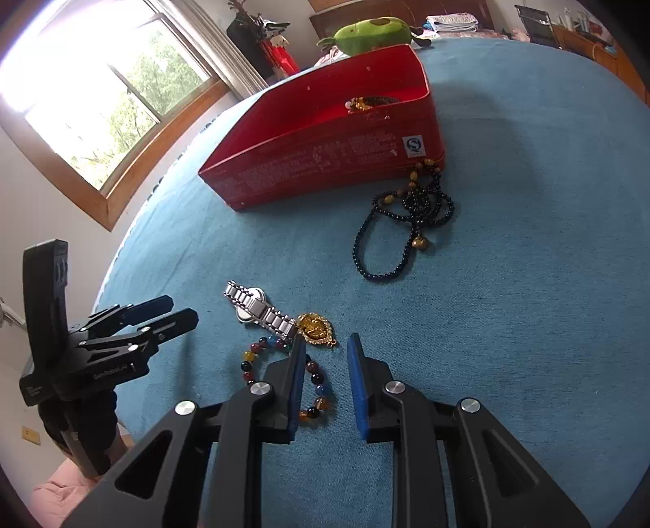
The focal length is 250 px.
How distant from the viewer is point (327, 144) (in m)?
0.175

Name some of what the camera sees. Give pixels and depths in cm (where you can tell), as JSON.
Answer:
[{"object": "wood-framed window", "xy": [101, 93]}, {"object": "dark beaded necklace", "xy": [406, 219]}, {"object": "gold pendant", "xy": [314, 328], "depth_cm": 16.0}]

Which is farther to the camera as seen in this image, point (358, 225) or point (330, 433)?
point (358, 225)

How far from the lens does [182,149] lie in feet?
4.286

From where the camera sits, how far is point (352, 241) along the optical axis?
0.597 feet

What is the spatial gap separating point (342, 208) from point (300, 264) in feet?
0.188

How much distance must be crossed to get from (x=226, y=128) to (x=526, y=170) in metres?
0.677

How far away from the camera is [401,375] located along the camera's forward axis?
0.125 m

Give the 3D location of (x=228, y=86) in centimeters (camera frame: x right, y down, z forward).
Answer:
(-78.3, -156.2, 149.4)

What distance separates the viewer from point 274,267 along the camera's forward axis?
0.207 metres

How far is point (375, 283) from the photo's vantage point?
0.159 meters

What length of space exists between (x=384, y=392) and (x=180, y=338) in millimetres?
227

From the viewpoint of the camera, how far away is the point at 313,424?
134mm

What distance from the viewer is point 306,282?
0.605 feet

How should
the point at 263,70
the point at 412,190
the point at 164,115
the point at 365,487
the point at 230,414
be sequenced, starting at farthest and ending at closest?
the point at 263,70
the point at 164,115
the point at 412,190
the point at 365,487
the point at 230,414

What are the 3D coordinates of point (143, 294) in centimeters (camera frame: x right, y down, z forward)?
(-28.8, 2.8, 32.1)

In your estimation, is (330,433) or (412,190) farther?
(412,190)

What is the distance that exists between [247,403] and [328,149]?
7.11 inches
